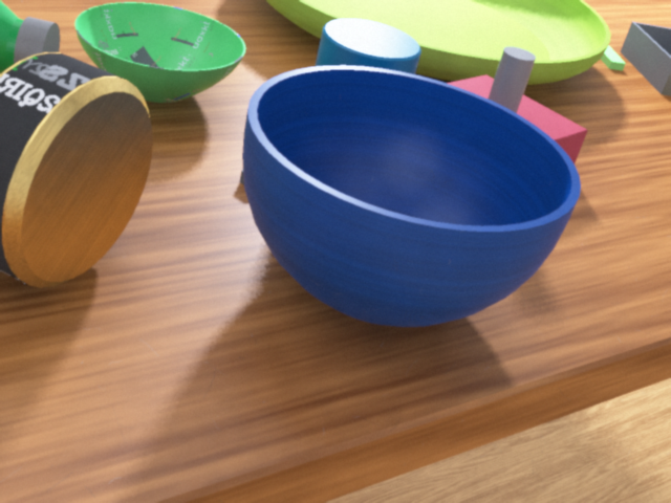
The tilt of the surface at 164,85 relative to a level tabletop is 53°.
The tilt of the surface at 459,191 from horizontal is 59°.
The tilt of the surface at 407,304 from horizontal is 66°.
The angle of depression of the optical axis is 32°.
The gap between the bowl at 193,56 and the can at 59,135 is 9.4 cm.
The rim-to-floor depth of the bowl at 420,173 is 6.9 cm.
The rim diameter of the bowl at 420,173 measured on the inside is 12.9 cm.
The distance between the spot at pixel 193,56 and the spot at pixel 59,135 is 24.7 cm.
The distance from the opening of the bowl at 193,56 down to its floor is 2.9 cm.
